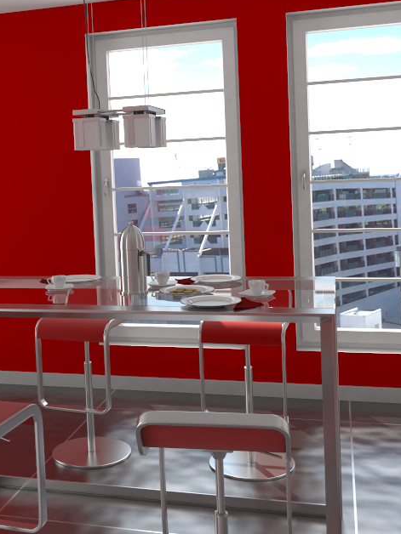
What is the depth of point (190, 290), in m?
2.93
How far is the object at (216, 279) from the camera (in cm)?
319.2
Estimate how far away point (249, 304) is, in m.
2.63
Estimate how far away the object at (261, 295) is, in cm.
281.4
